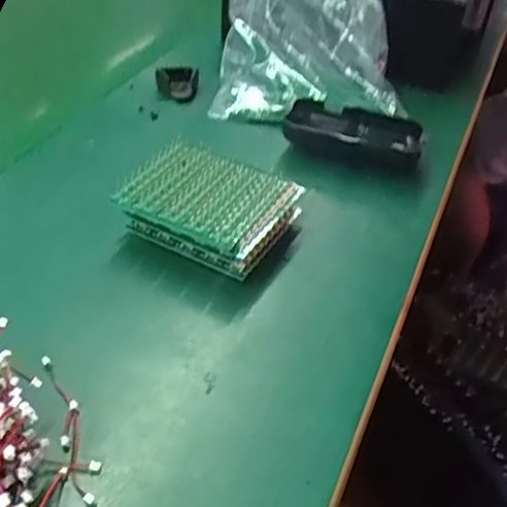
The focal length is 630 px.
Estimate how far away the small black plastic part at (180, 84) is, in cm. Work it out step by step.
Edges: (155, 83), (198, 83)
Actual size ~ 3.8 cm
Size in the image = 198 - 155 = 43 px
Depth = focal length * actual size / size in the image = 630 * 3.8 / 43 = 55.7 cm
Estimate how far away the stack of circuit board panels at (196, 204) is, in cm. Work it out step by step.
Edges: (129, 177), (281, 237)
Actual size ~ 10.7 cm
Size in the image = sqrt((281 - 129)**2 + (237 - 177)**2) = 163 px
Depth = focal length * actual size / size in the image = 630 * 10.7 / 163 = 41.4 cm
